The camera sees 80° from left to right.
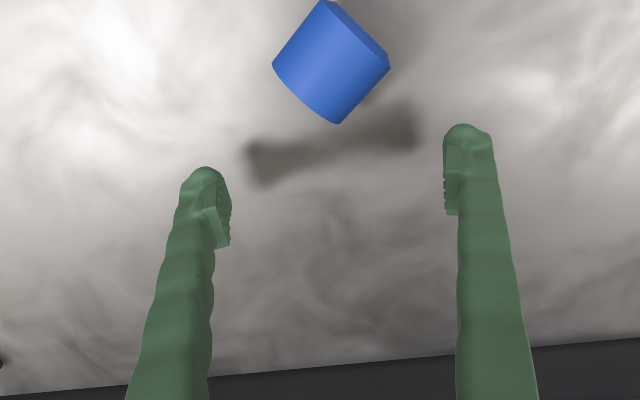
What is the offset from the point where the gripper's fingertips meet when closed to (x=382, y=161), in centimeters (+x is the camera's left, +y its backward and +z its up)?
(-2.7, -2.1, 0.6)

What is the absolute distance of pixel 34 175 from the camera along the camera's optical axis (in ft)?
0.677

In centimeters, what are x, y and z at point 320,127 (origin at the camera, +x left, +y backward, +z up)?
(0.0, -18.7, 3.6)

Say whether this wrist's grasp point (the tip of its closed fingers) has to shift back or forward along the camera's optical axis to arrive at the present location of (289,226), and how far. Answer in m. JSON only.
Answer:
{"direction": "forward", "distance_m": 0.042}

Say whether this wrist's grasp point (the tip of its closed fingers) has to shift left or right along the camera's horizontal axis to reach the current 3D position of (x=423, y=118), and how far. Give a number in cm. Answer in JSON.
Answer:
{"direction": "right", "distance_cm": 4.4}

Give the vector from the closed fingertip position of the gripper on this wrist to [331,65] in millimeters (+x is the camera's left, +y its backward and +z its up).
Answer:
(1, 36, 35)

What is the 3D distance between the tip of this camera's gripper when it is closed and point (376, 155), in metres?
0.032

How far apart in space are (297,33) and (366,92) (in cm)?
3.5

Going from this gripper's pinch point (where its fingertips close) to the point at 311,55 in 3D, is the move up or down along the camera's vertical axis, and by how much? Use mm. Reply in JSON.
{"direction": "up", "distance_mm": 39}

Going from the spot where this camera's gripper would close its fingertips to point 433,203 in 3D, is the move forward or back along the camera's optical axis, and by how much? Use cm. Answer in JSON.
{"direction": "forward", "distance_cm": 3.1}

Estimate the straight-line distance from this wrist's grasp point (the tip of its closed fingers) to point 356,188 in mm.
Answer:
33

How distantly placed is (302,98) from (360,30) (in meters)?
0.031

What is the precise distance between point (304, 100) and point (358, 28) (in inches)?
1.24

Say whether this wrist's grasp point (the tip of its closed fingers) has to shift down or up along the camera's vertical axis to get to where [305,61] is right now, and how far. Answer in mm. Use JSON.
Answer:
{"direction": "up", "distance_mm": 37}

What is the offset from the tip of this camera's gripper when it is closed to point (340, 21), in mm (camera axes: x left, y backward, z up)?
(-2, 41, 48)

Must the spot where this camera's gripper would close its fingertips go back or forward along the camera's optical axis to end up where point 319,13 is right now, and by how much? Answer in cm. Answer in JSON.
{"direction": "back", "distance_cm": 3.6}

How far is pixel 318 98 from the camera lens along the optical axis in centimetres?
14.3

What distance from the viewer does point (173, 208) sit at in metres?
0.212

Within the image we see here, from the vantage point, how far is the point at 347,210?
0.208m

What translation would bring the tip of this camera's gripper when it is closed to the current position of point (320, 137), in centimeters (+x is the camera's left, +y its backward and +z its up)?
(0.5, -1.6, 1.8)
